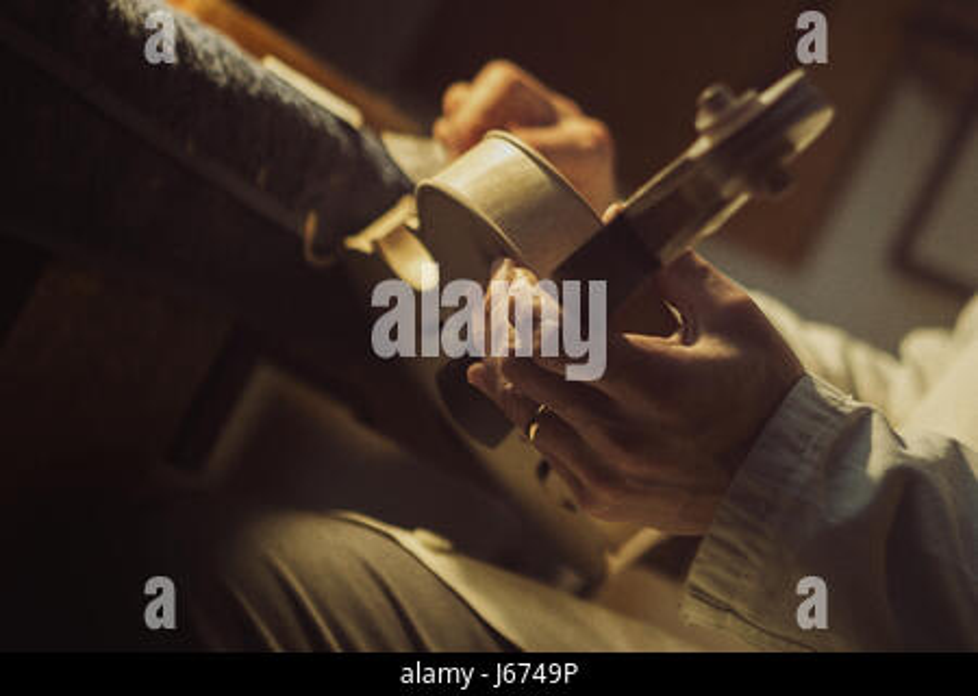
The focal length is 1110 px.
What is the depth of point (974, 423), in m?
0.602
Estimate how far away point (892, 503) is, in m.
0.449
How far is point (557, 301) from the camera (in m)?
0.453
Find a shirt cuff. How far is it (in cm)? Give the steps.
Location: (766, 523)
Edge pixels: (729, 629), (816, 377)
Size in pixels = √((816 − 729)² + (629 − 377)²) = 267 px
True size ≈ 11.0 cm
Depth = focal length × true size ÷ size in pixels = 1110 × 11.0 ÷ 267 = 45.7 cm
